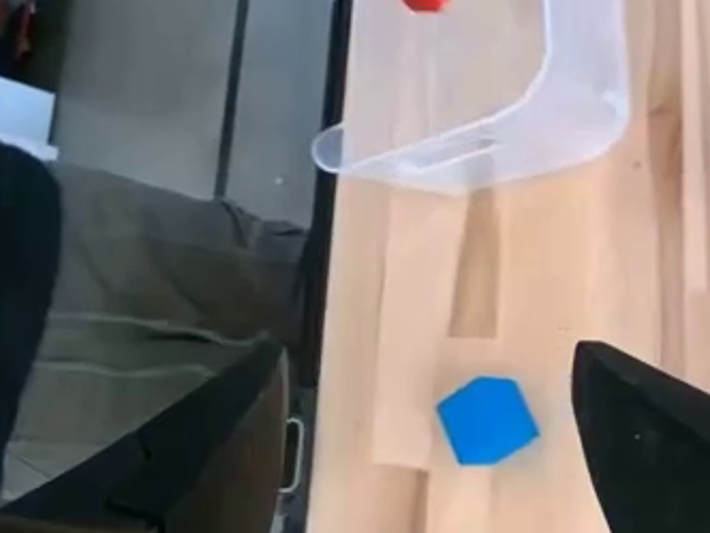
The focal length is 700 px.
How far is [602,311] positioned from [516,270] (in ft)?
0.169

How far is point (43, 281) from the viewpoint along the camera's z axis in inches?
27.47

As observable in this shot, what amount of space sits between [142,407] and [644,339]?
673mm

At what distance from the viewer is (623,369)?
0.093m

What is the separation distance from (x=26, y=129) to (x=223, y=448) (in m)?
3.423

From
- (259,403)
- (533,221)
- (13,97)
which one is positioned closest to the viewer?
(259,403)

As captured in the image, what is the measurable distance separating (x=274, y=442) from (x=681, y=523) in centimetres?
5.1

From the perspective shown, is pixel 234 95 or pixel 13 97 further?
pixel 13 97

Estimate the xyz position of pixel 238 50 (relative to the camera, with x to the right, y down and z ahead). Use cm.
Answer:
(-37.7, -70.2, 224.6)

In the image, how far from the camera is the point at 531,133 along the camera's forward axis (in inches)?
11.69

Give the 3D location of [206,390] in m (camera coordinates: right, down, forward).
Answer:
(-0.018, 0.015, 0.087)

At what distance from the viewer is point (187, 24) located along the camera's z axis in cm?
255.7

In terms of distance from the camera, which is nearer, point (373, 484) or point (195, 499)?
point (195, 499)

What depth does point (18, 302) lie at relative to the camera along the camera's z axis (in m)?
0.681

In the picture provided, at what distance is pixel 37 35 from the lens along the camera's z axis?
11.848ft

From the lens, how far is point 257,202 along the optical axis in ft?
6.553

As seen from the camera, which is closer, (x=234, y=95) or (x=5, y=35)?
(x=234, y=95)

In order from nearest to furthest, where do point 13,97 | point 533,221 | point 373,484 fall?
point 533,221 → point 373,484 → point 13,97

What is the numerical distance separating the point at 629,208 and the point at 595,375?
0.780ft

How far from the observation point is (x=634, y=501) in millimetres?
86

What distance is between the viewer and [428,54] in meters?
0.425

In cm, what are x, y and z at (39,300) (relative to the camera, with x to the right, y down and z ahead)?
(-31.5, 3.4, 70.1)

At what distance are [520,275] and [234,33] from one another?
2.147 metres
